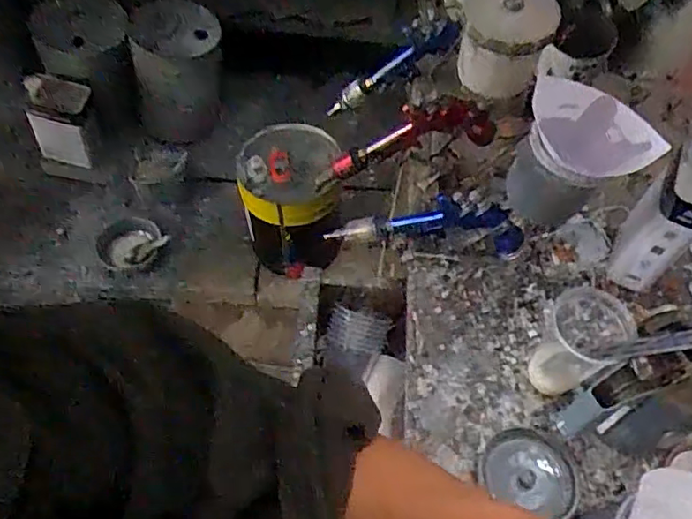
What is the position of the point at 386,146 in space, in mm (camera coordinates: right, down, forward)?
(57, -160, 839)

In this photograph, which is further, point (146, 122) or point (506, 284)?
point (146, 122)

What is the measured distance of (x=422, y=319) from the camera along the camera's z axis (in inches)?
29.64

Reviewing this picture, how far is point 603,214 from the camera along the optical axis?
856 millimetres

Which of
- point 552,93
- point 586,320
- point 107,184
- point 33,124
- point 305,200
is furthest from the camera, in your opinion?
point 107,184

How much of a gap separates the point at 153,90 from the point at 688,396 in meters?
1.502

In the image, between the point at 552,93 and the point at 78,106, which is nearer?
the point at 552,93

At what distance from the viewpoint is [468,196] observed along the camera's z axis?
713 millimetres

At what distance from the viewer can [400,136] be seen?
824mm

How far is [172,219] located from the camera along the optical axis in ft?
5.674

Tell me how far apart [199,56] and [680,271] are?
132.4 cm

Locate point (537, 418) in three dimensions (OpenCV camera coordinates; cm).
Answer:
(22.0, 18.4, 68.5)

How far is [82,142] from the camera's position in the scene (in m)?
1.675

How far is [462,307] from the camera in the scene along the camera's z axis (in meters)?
0.764

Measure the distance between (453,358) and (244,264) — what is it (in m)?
1.058

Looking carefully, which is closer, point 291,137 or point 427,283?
point 427,283

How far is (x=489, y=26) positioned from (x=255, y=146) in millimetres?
956

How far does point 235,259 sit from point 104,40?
68.5 cm

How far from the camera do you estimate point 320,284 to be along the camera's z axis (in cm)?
87.4

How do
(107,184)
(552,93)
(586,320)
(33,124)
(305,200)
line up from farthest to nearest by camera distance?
(107,184) > (33,124) > (305,200) > (586,320) > (552,93)

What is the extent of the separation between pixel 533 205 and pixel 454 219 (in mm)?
124

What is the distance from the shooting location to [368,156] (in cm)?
85.9

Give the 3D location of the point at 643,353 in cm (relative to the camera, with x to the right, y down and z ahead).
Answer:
(27.3, 8.6, 54.4)
